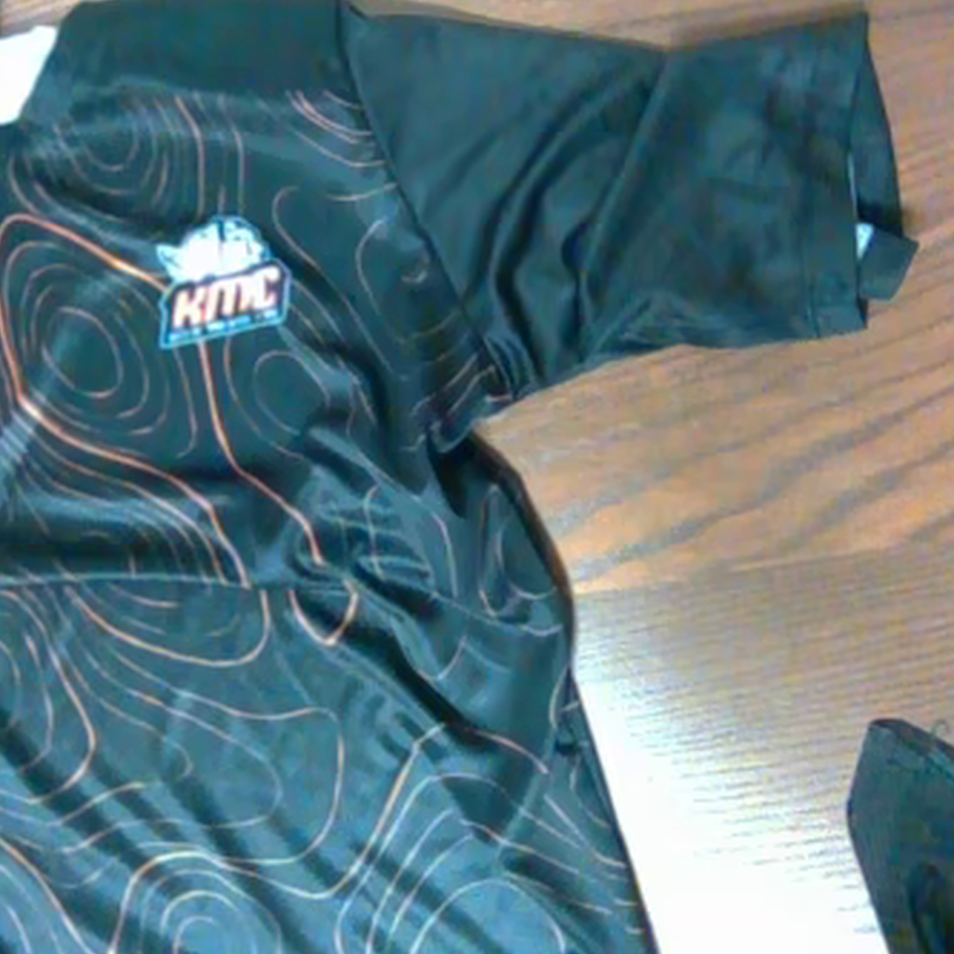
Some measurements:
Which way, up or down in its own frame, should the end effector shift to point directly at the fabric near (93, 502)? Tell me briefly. The gripper should go down.
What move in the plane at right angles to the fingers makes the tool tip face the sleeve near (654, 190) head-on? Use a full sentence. Relative to where the gripper currently aims, the sleeve near (654, 190) lies 0.105 m to the right and 0.015 m up.
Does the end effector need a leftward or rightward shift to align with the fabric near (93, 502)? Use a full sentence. With the gripper as reference, the fabric near (93, 502) sits to the left.
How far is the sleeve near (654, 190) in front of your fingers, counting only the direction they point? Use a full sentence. Looking down the gripper's axis, the fingertips are behind the sleeve near (654, 190) by 0.311 m.
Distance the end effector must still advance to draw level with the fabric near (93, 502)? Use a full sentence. The gripper's remaining advance to be level with the fabric near (93, 502) is 0.339 m.
